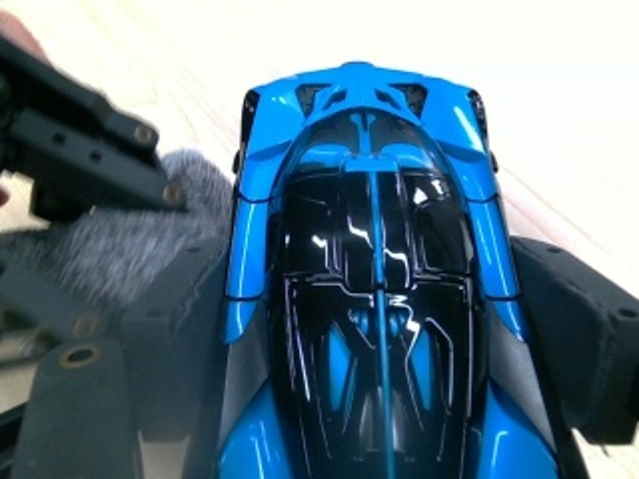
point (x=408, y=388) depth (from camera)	7 cm
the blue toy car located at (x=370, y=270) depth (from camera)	7 cm
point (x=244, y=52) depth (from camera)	29 cm
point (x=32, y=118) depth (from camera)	12 cm
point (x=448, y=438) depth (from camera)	6 cm
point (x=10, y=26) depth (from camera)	13 cm
